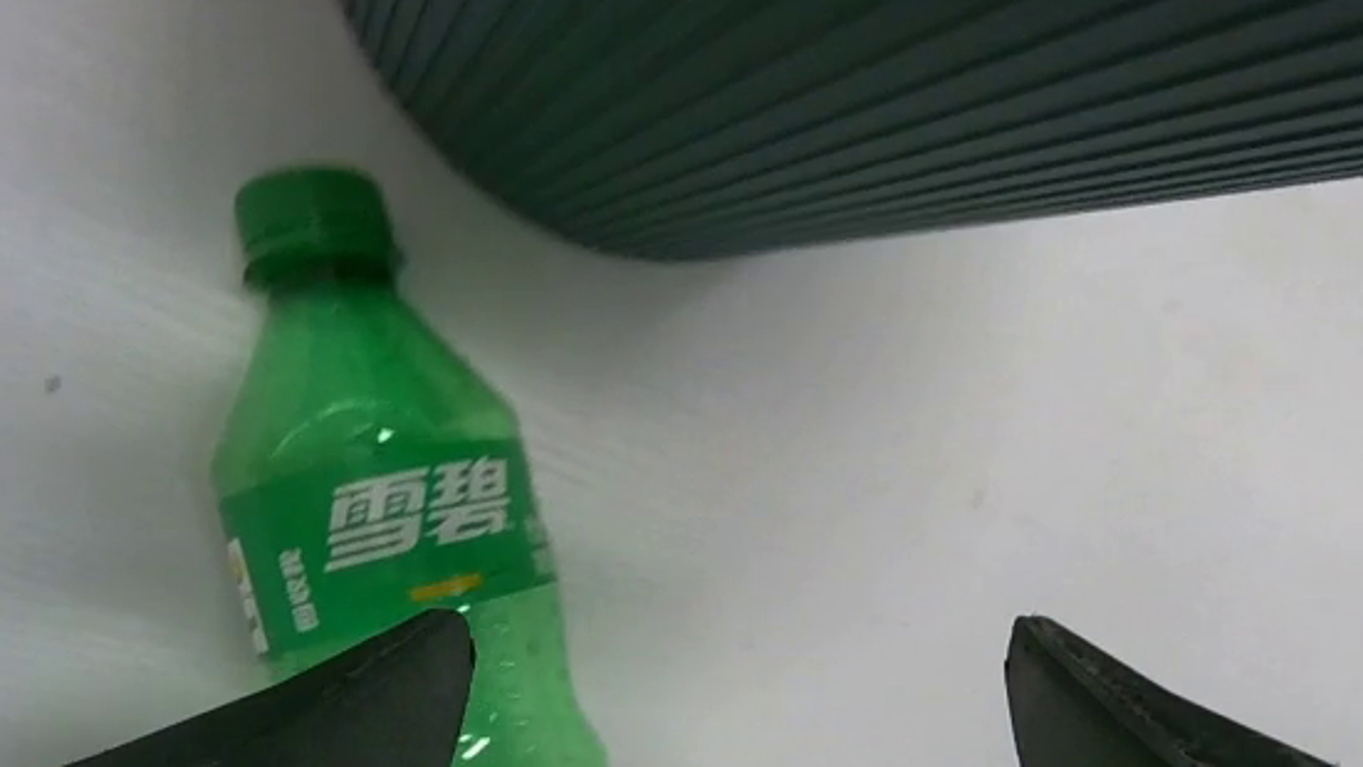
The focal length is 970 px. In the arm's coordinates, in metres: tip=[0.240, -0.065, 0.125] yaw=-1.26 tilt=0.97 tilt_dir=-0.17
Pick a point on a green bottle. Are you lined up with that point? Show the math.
Green bottle: at (372, 466)
Going straight down, the gripper lands at: (566, 587)
Error right in the image ≈ -0.040 m
Error up in the image ≈ 0.025 m
Image right, in the arm's axes = (cos(yaw), sin(yaw)) = (cos(-1.26), sin(-1.26)) = (0.306, -0.952)
Image up, in the arm's axes = (-sin(yaw), cos(yaw)) = (0.952, 0.306)
Move = error right × image right + error up × image up = -0.040 × (0.306, -0.952) + 0.025 × (0.952, 0.306) = (0.012, 0.046) m
Goal = tip + move = (0.240, -0.065) + (0.012, 0.046) = (0.252, -0.019) m
Length of the move = √(0.012² + 0.046²) = 0.048 m
Lined up (within 0.02 m)? 0.048 ≥ 0.02, so no
